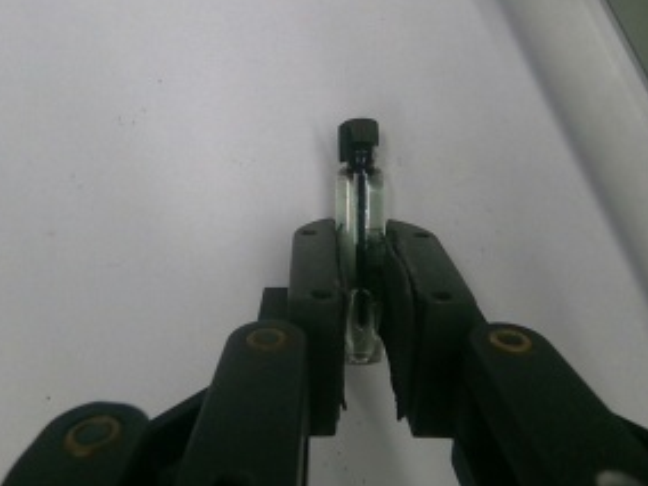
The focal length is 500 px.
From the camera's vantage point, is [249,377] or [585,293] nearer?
[249,377]

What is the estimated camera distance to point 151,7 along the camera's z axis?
0.114 m

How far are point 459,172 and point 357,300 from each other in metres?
0.040

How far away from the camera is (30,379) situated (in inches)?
4.34

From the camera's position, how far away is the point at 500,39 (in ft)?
0.370

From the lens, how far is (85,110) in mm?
113

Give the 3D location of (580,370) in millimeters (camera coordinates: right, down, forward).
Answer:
(57, 28, 109)

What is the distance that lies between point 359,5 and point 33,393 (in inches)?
4.52

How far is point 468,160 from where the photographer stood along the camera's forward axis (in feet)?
0.365

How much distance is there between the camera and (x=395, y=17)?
0.113 meters

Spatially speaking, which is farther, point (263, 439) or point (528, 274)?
point (528, 274)

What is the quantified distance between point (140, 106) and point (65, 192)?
26 mm

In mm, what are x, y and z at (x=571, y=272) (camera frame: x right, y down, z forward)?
(55, 7, 110)

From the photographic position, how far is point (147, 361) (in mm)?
110

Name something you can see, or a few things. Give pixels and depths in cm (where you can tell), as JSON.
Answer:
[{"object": "small clear glass vial", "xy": [359, 220]}, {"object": "white worktop", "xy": [69, 149], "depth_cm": 11.3}]

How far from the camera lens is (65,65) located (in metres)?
0.114

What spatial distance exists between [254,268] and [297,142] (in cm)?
3.0
